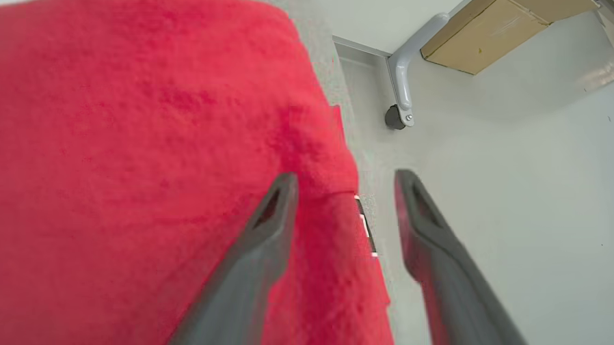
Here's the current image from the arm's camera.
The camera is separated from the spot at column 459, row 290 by 7 cm.
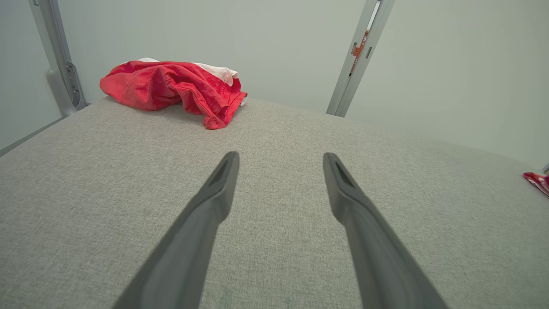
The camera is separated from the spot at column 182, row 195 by 21 cm.
